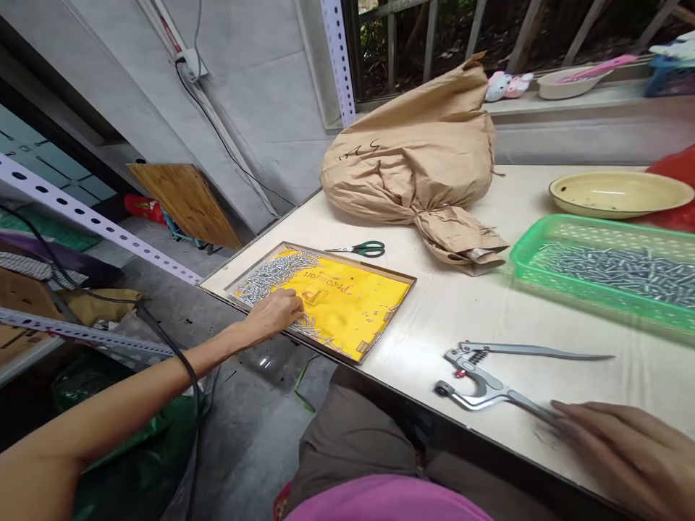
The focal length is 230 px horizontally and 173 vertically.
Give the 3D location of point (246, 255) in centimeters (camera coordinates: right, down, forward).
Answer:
(-26.9, -1.9, 57.0)

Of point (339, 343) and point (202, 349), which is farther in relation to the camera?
point (339, 343)

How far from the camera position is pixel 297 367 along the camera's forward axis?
3.305 feet

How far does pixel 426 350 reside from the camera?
359 millimetres

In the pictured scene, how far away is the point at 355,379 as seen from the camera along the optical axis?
424 mm

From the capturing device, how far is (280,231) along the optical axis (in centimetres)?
62.7

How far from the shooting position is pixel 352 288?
448 mm

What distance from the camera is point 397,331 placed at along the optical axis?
383mm

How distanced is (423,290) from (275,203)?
128.4 centimetres

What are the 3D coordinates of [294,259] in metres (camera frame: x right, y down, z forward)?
(-0.126, -0.004, 0.517)

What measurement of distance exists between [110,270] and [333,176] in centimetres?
213.5

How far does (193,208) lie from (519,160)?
1349 millimetres

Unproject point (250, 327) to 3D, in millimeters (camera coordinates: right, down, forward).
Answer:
(-133, 121, 295)

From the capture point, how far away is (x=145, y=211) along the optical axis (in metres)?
2.074

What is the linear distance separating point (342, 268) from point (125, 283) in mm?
2222

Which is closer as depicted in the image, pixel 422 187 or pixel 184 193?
pixel 422 187

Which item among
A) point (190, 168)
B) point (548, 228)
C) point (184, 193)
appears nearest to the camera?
point (548, 228)

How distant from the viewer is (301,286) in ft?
1.503

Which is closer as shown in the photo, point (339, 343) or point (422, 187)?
point (339, 343)

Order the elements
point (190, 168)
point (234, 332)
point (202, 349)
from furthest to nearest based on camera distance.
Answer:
point (190, 168), point (234, 332), point (202, 349)

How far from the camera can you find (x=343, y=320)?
0.399m

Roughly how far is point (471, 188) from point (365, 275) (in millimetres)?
296

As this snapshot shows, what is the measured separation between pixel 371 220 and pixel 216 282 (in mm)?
429
